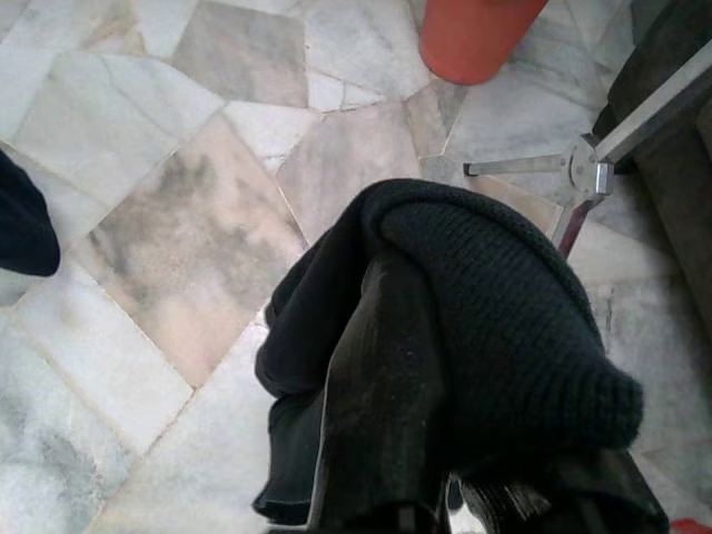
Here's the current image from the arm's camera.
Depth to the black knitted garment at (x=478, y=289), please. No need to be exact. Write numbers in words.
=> six centimetres
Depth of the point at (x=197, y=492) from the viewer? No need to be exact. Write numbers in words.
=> sixty centimetres
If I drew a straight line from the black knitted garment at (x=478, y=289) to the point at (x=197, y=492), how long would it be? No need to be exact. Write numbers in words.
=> sixty-seven centimetres
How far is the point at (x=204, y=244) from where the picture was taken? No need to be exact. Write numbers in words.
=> seventy-three centimetres
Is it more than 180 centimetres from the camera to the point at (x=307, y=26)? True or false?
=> false
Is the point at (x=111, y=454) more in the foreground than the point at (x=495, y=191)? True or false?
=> true
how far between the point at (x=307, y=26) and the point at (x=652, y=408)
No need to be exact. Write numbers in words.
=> ninety-six centimetres
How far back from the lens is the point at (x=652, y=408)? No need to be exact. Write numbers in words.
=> seventy-three centimetres
